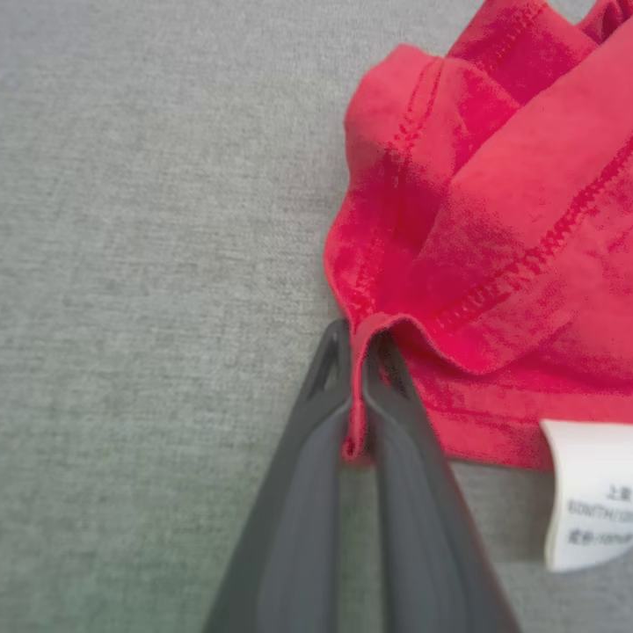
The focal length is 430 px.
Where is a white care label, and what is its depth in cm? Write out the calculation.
Pixel: (608, 492)
Endpoints: (609, 424), (612, 559)
Span in pixels = √((612 - 609)² + (559 - 424)²) = 135 px
Real span ≈ 2.7 cm
Depth = focal length · real span / span in pixels = 430 · 2.7 / 135 = 8.6 cm
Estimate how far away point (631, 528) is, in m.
0.086
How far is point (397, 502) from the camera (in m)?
0.064
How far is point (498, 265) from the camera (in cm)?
9.3
